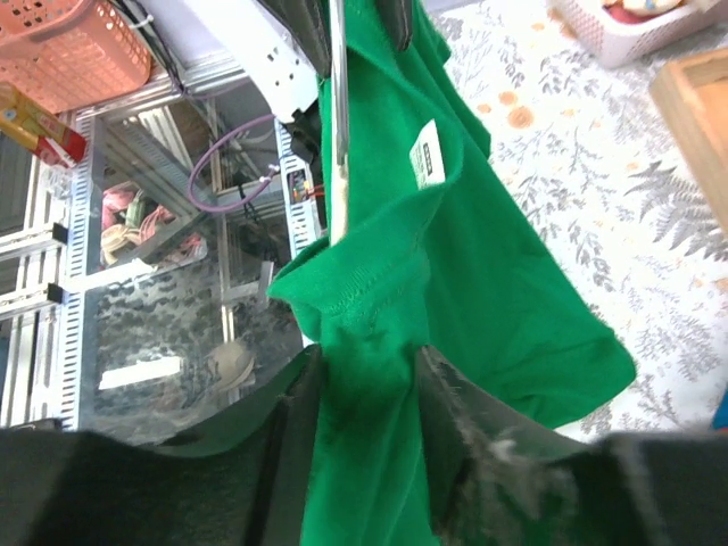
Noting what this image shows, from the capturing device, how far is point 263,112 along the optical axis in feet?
2.520

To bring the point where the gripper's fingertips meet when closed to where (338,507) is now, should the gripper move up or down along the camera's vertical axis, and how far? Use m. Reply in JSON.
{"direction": "down", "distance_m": 0.058}

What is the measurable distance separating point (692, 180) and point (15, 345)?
1003 millimetres

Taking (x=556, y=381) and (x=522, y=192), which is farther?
(x=522, y=192)

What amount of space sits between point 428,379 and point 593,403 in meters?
0.469

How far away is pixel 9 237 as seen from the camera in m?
0.725

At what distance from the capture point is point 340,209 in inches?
7.45

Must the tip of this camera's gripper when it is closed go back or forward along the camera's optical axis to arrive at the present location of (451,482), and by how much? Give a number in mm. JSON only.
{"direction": "back", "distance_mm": 71}

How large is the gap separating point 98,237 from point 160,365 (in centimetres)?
26.4

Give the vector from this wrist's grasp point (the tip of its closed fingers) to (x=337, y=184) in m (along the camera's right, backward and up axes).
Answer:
(-0.012, -0.042, 0.059)

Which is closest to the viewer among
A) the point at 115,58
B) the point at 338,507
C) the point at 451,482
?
the point at 451,482

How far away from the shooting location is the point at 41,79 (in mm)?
749

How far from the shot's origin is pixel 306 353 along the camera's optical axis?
4.74 inches

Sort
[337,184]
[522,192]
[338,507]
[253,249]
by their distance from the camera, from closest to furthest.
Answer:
[338,507]
[337,184]
[522,192]
[253,249]

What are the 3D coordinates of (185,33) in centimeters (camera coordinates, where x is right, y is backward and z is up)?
(-31.6, -76.5, 42.5)

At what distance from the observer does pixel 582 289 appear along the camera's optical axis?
549 mm

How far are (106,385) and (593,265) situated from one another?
68.3cm

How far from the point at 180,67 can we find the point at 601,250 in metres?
0.769

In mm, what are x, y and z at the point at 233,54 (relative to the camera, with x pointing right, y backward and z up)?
(-146, -481, 244)

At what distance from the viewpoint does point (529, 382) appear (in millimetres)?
473

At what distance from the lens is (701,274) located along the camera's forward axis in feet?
1.739

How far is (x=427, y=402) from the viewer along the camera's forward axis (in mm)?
108

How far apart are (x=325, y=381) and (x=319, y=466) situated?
2.8cm

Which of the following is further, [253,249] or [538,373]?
[253,249]

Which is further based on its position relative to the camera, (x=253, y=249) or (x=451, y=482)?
(x=253, y=249)

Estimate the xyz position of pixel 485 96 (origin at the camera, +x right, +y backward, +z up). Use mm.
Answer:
(178, -671, 276)

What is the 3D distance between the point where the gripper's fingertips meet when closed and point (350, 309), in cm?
0.9
